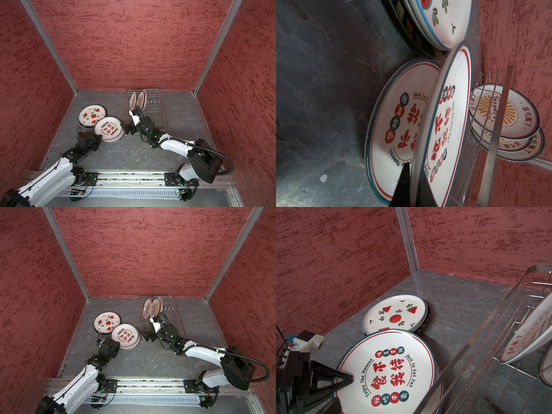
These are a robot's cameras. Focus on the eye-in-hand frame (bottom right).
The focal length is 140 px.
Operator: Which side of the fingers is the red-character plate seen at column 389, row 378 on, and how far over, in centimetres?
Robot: It's 3.3 cm to the left.
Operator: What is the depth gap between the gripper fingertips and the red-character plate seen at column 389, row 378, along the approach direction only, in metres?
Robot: About 0.148 m.
